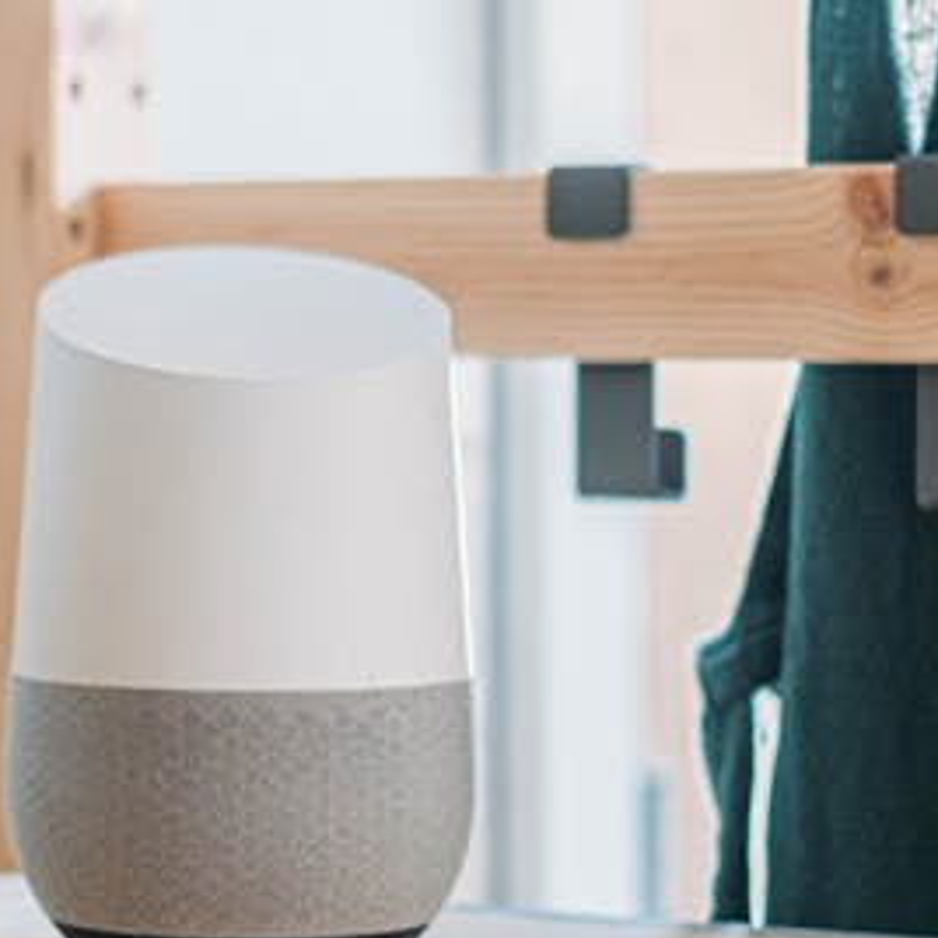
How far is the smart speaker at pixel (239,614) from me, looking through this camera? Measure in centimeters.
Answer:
115.0 centimeters or so.
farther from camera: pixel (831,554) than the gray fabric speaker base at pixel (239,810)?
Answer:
Yes
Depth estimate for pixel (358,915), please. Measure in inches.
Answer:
About 45.6 inches from the camera.
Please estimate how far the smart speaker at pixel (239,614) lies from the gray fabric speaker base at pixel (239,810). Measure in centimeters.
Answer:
About 4.1 centimeters apart.
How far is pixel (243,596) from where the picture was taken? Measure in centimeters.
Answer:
I'd estimate 115.0 centimeters.
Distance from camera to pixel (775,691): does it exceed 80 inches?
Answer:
No
